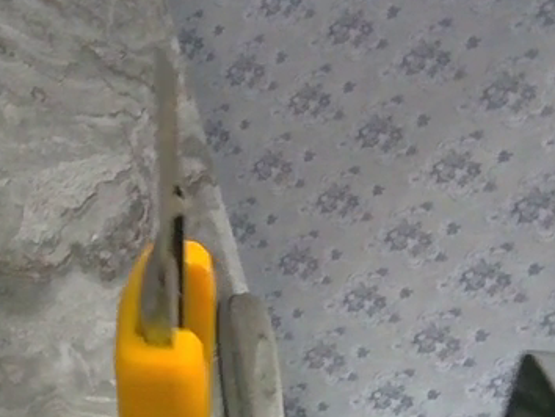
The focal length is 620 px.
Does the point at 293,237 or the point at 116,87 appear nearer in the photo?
the point at 116,87

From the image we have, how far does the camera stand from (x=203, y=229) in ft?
2.018

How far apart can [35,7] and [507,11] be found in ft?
1.414

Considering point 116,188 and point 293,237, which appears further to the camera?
point 293,237

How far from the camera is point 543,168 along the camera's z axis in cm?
61.8

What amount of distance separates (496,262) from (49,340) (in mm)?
446

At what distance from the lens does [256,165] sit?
0.734 metres

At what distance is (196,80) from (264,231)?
7.91 inches

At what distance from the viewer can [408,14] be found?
65.0 cm

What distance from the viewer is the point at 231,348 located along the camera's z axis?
57.7 cm

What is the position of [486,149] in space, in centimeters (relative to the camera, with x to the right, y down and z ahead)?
(20.5, -5.7, 63.5)

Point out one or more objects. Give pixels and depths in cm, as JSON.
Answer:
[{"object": "knife", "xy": [165, 394], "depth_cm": 8.0}]

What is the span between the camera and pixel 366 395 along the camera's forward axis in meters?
0.711

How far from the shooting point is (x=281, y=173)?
0.724 m

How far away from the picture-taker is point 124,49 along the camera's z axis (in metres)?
0.570

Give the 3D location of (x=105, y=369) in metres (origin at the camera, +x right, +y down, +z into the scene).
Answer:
(-0.128, 0.120, 0.445)

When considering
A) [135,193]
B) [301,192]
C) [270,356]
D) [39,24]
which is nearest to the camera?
[39,24]

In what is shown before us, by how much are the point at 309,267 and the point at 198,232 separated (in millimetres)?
171
